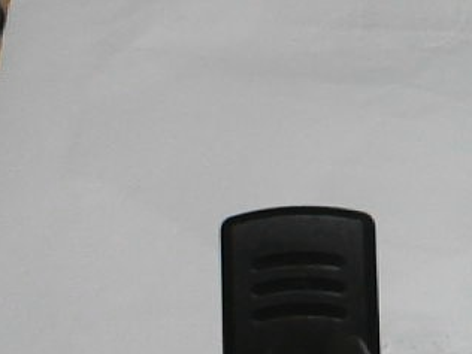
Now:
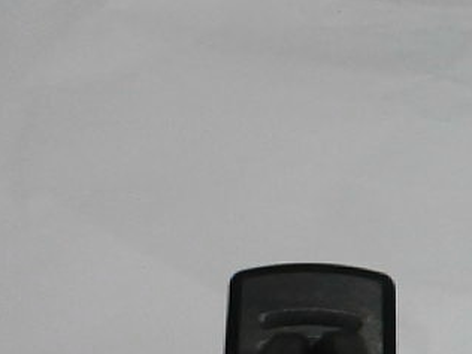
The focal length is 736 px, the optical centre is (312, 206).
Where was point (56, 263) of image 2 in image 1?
[101, 249]
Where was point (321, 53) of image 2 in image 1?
[311, 72]
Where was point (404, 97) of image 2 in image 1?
[379, 104]
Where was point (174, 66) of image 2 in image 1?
[190, 89]
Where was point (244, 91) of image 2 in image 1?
[248, 106]
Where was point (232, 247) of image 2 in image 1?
hidden
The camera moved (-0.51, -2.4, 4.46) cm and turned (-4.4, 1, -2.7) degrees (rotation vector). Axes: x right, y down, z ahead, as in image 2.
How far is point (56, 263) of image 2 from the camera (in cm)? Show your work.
Match in image 1: (101, 249)
Lens distortion: small
With the camera's turn undone = (101, 249) rotated by (4.4, -1, 2.7) degrees = (87, 182)
Parallax in y = 182 - 263 = -81 px
Pixels from centre = 182 - 206 = -24 px
Depth = (focal length × move down - pixels from centre × move ahead) / parallax = (736 × (-2.4) - (-24) × 4.46) / (-81) = (-1766.4 - (-107.04)) / (-81) = -1659.36 / (-81) = 20.5 cm
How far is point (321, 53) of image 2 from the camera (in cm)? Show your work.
Match in image 1: (311, 72)
Lens distortion: small
With the camera's turn undone = (311, 72) rotated by (4.4, -1, 2.7) degrees = (306, 12)
Parallax in y = 12 - 53 = -41 px
Pixels from centre = 12 - 206 = -194 px
Depth = (focal length × move down - pixels from centre × move ahead) / parallax = (736 × (-2.4) - (-194) × 4.46) / (-41) = (-1766.4 - (-865.24)) / (-41) = -901.16 / (-41) = 22.0 cm
